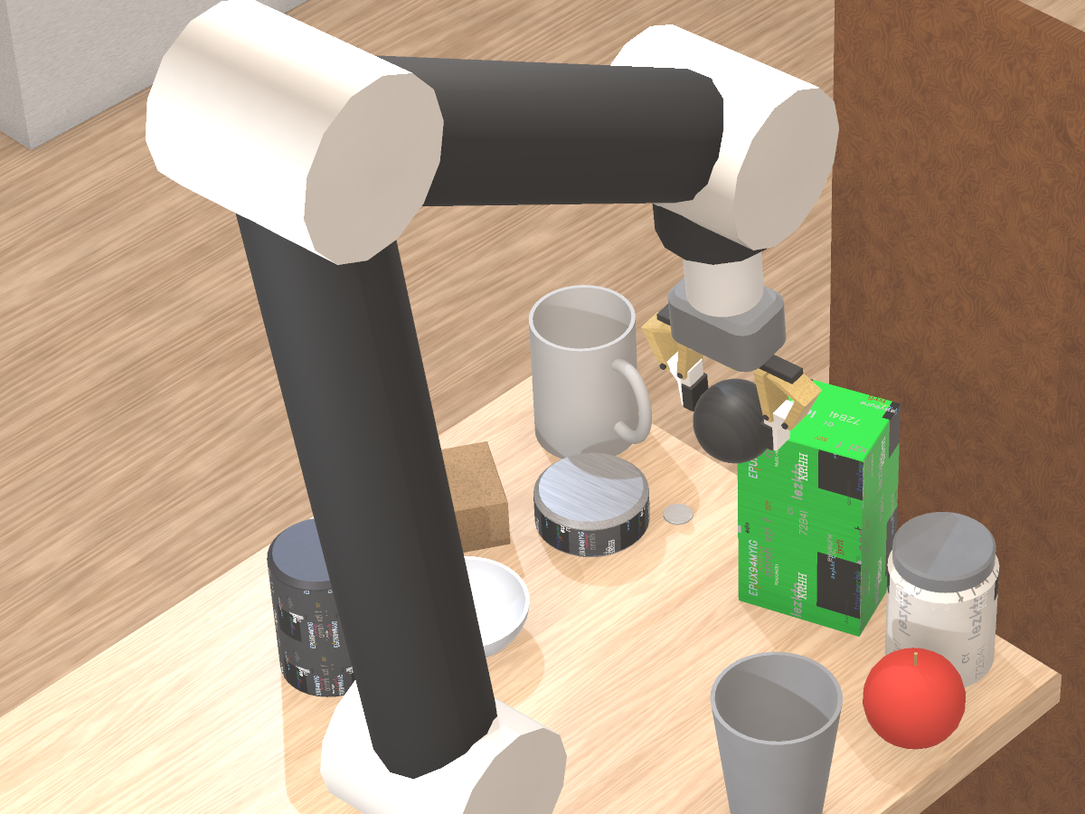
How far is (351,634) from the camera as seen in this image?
6.771 ft

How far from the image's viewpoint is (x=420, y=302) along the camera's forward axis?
396.8 cm

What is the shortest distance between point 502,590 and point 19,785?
370mm

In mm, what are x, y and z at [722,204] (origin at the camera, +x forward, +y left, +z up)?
(2078, -109, 122)

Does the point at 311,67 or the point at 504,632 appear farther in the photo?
the point at 504,632

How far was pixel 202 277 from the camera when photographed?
4023mm

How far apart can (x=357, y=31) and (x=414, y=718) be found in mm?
2412

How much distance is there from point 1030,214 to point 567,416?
42.5cm

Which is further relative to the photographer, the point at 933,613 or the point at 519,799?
the point at 933,613

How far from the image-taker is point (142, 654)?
2.468m

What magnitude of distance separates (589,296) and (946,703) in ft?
1.515

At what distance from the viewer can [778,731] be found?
231.4 cm

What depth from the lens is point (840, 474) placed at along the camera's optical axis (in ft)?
7.750

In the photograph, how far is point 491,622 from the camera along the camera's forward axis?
2472 millimetres

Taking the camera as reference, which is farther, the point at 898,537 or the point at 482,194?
the point at 898,537

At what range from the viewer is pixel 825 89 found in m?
4.265

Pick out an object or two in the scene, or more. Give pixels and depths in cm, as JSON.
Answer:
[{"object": "box", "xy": [823, 513], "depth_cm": 239.2}, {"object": "cup", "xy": [776, 732], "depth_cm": 231.5}]

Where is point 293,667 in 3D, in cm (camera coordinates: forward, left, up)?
(241.5, 17.4, -18.2)
